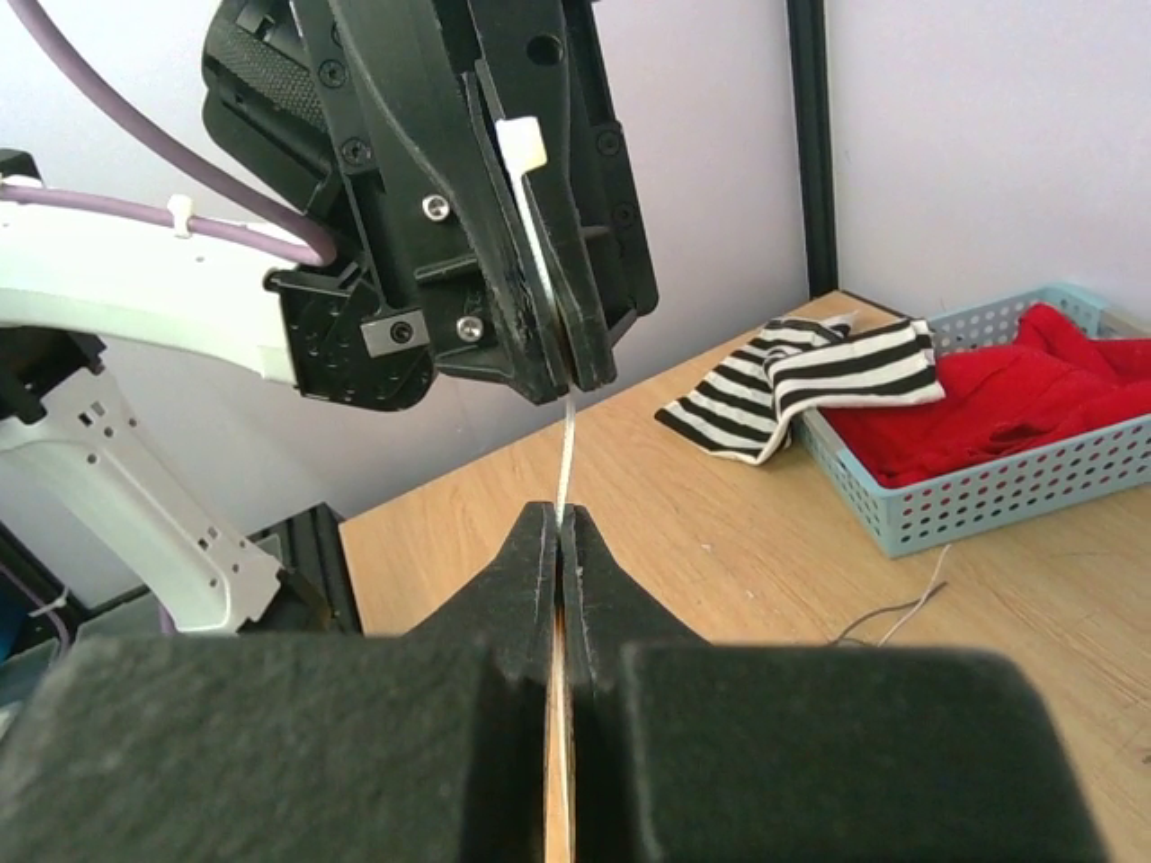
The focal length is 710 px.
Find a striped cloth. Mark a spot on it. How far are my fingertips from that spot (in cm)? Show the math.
Where the fingertips would meet: at (552, 521), depth ≈ 14.9 cm
Striped cloth: at (801, 364), depth ≈ 68.2 cm
Ahead = object depth - fingertip depth = 68.2 - 14.9 = 53.3 cm
Right of the fingertips ≈ 22.0 cm
Down from the fingertips ≈ -8.8 cm
Total distance = √(ahead² + right² + down²) = √(53.3² + 22.0² + (-8.8)²) = 58.3 cm
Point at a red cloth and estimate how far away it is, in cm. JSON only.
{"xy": [1049, 387], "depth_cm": 59.5}
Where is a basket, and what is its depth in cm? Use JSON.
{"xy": [1081, 468], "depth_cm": 54.0}
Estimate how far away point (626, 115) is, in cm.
79.2
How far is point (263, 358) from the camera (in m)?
0.303
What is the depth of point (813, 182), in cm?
90.9
